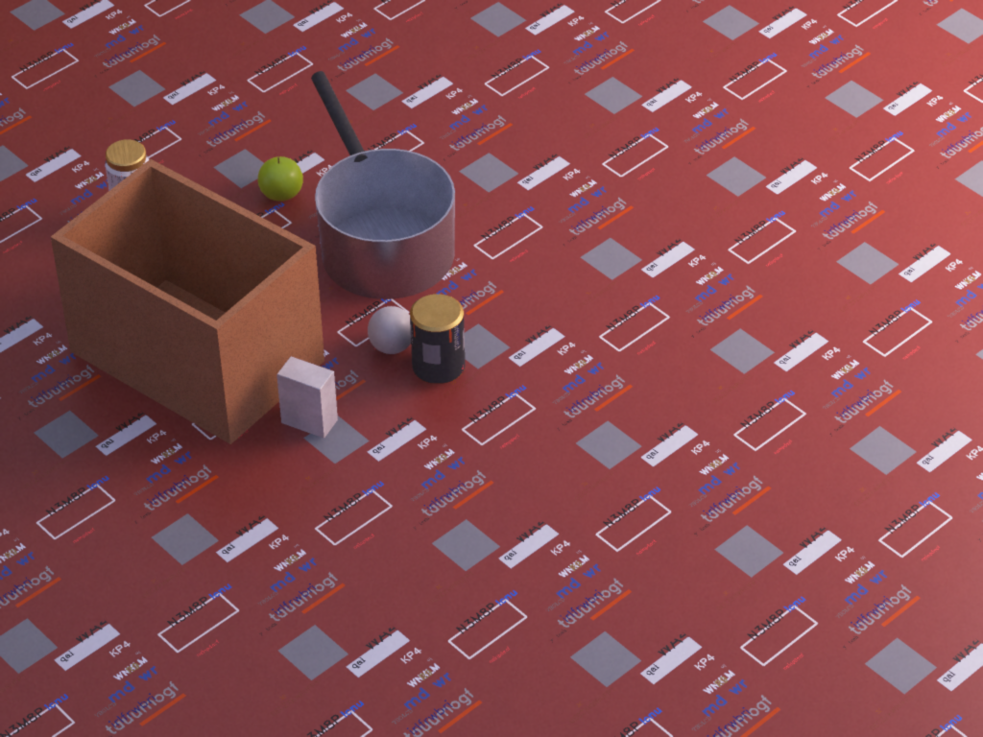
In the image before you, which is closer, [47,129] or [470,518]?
[470,518]

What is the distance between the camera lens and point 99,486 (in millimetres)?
3695

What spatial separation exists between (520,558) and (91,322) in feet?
2.28

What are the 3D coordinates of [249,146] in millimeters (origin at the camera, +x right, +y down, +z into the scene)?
(-369, -338, 4184)

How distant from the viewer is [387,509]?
3.66 metres

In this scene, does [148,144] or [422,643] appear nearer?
[422,643]

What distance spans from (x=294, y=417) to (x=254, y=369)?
0.300 feet

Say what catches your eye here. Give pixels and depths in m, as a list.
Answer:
- pot (383, 215): 4.063 m
- can (437, 339): 3.753 m

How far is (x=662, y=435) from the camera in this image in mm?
3747

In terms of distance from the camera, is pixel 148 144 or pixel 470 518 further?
pixel 148 144

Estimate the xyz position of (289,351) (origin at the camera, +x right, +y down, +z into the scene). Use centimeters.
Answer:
(-27.7, -2.3, 376.6)

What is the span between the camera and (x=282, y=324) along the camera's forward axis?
372.0 cm

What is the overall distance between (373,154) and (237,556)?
704mm

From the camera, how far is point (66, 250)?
12.188 feet

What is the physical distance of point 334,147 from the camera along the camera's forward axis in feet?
13.71

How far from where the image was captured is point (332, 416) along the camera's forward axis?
375.4cm

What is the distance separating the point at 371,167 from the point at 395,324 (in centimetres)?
30.9

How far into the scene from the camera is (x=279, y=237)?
12.208 feet
